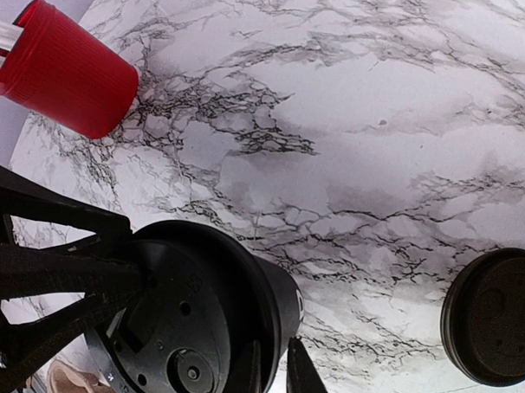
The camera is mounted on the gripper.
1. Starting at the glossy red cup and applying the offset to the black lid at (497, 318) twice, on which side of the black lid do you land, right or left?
right
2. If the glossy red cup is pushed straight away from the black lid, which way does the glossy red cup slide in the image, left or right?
left
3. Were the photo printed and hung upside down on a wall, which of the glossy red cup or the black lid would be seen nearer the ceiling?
the black lid
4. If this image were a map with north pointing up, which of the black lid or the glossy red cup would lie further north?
the glossy red cup
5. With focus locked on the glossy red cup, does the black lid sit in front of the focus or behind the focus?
in front of the focus
